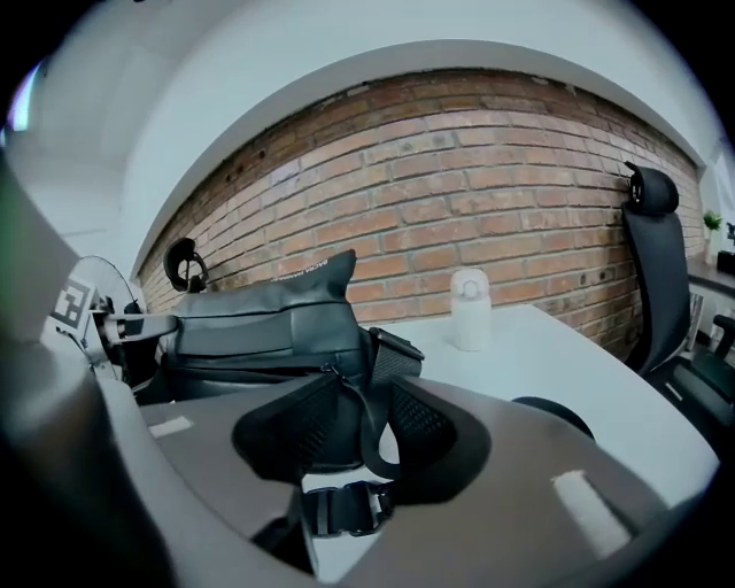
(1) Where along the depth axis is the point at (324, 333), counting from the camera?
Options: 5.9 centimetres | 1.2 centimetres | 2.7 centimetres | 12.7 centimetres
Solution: 12.7 centimetres
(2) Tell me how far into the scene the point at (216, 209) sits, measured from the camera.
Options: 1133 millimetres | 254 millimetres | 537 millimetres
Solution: 537 millimetres
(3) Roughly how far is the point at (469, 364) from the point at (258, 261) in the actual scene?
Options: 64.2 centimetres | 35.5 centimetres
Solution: 64.2 centimetres
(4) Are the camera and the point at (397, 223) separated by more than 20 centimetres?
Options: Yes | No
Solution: Yes
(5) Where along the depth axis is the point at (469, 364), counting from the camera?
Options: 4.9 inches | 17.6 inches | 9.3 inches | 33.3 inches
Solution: 9.3 inches
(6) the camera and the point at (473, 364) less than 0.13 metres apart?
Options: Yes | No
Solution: No
